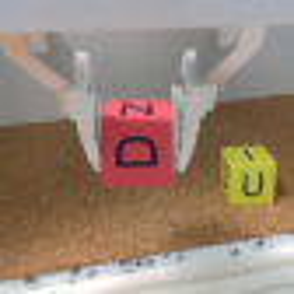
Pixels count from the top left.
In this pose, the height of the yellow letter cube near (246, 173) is 3.6 cm.
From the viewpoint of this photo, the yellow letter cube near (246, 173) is 27.3 cm away.
